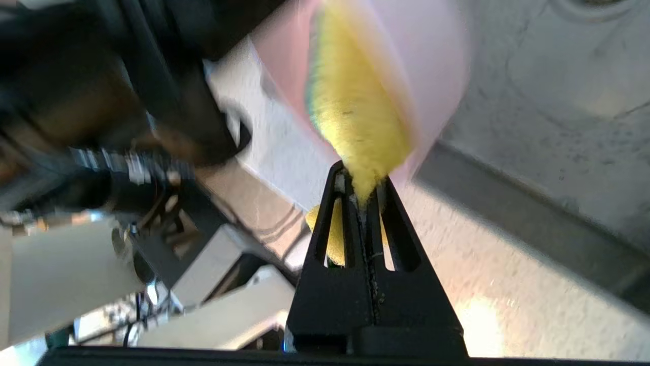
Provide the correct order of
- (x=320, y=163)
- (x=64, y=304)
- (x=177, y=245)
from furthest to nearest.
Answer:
(x=64, y=304) > (x=177, y=245) > (x=320, y=163)

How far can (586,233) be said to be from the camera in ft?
1.307

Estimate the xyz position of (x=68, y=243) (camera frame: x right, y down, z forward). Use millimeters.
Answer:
(-1225, 287, 1551)

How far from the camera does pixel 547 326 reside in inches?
10.97

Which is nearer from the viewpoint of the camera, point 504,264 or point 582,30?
point 504,264

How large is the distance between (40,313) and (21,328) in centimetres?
7.0

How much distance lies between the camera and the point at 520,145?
44.9 cm

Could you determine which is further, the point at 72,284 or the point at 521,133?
the point at 72,284

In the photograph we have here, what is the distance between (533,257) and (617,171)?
23.7 cm

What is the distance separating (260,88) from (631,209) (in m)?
0.479

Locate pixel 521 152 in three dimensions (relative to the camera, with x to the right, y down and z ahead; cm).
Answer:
(27.0, -4.2, 44.9)

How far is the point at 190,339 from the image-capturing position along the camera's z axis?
265 mm

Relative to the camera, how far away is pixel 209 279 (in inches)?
18.61

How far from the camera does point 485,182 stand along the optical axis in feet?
1.540

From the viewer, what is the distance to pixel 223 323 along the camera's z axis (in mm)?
306

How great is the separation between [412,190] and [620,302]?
183mm

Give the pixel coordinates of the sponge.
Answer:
[350,107]

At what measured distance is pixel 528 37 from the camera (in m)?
0.426
